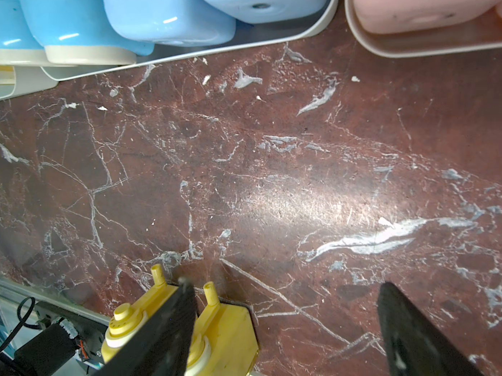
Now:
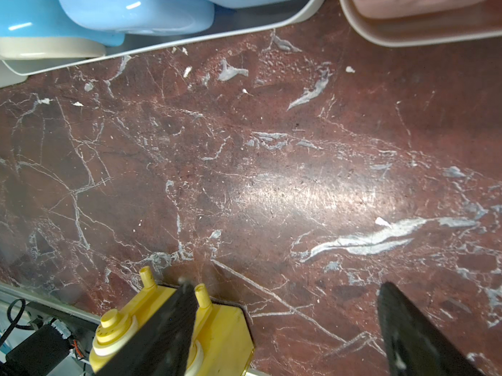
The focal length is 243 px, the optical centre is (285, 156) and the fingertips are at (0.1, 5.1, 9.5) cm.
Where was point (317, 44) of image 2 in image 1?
[326, 56]
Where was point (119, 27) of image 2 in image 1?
[155, 38]
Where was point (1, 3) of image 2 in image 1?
[56, 17]
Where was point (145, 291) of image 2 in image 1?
[156, 288]
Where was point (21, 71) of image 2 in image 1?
[57, 77]
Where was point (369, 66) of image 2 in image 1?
[373, 76]
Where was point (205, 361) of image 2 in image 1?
[212, 356]
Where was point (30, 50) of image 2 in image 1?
[75, 57]
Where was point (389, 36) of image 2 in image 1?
[391, 49]
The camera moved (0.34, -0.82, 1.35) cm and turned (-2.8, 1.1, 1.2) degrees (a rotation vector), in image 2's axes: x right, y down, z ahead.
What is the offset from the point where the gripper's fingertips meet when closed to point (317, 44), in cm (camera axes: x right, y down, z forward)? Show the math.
Same point in image 1: (326, 56)
Lens distortion: small
Without the rotation = (326, 56) rotated by (2.8, -1.1, -1.2) degrees = (320, 41)
Disparity in x = 320 - 317 = 3 px, too small to triangulate
Estimated depth: about 15.2 cm
Right of the camera: about 2.0 cm
Down from the camera: about -6.6 cm
From the fingertips = (right, down, depth) - fingertips = (2.0, -6.6, 15.2) - (0.1, 5.1, 9.5) = (1.9, -11.7, 5.7) cm
Between the fingers? no
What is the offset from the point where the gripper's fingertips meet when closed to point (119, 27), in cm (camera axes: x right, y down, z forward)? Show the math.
Same point in image 1: (155, 38)
Lens distortion: small
Without the rotation = (155, 38) rotated by (2.8, -1.1, -1.2) degrees = (143, 25)
Disparity in x = 143 - 119 = 24 px
Pixels from centre = 143 - 285 = -142 px
Depth = (focal length * move right - pixels from centre * move ahead) / disparity = (243 * 0.34 - (-142) * 1.35) / 24 = (82.62 - (-191.7)) / 24 = 274.32 / 24 = 11.4 cm
Right of the camera: about -7.8 cm
Down from the camera: about -5.7 cm
From the fingertips = (right, down, depth) - fingertips = (-7.8, -5.7, 11.4) - (0.1, 5.1, 9.5) = (-7.9, -10.8, 1.9) cm
Between the fingers? no
